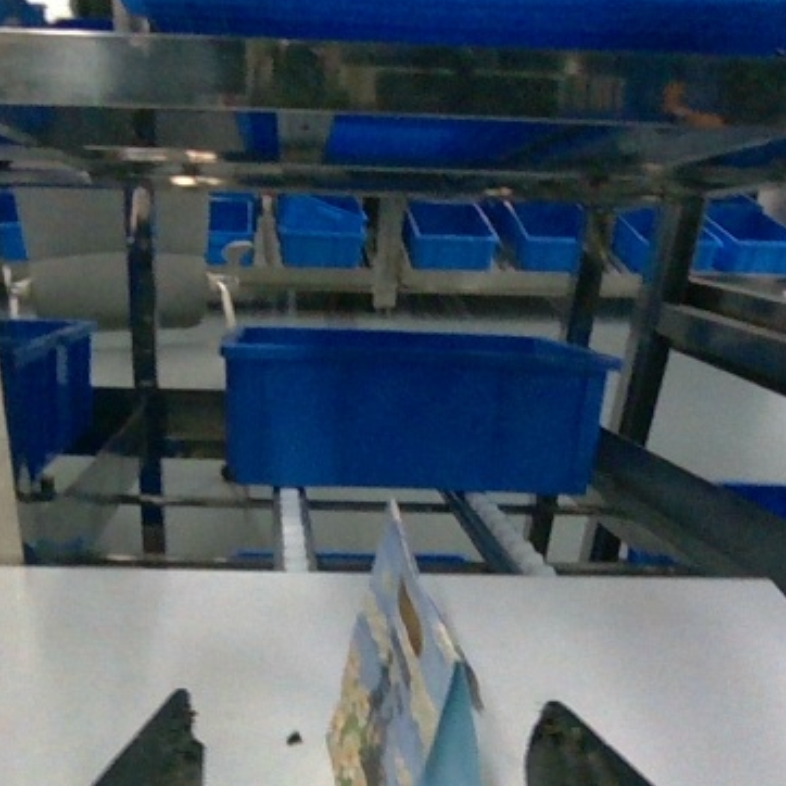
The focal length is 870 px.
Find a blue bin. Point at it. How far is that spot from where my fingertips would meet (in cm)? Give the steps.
Where the fingertips would meet: pixel (367, 715), depth ≈ 10.1 cm
Blue bin: pixel (331, 404), depth ≈ 102.0 cm
Ahead = object depth − fingertip depth = 102.0 − 10.1 = 91.9 cm
Right of the fingertips ≈ 3.9 cm
Down from the fingertips ≈ -15.6 cm
Total distance = √(ahead² + right² + down²) = √(91.9² + 3.9² + (-15.6)²) = 93.3 cm
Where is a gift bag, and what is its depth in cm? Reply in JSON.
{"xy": [404, 745], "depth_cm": 36.8}
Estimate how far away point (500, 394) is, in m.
1.021
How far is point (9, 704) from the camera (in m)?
0.508
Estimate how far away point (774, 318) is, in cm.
101.5
